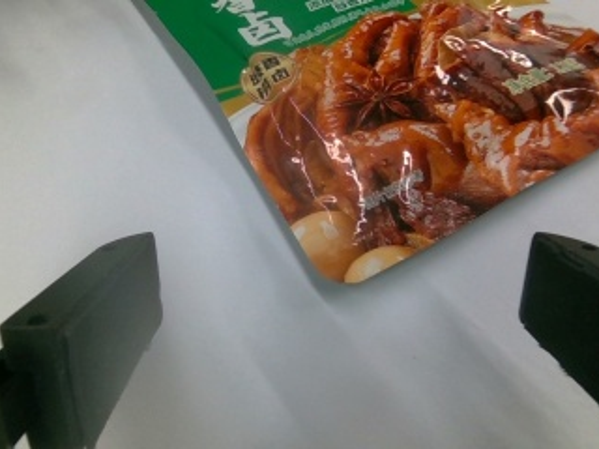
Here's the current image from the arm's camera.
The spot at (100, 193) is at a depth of 15.4 cm.
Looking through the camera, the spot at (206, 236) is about 14.2 cm away.
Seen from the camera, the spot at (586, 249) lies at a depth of 7.7 cm.
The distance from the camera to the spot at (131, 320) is 8.0 cm.
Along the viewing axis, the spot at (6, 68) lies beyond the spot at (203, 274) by 6.0 cm.
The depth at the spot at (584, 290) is 7.2 cm.
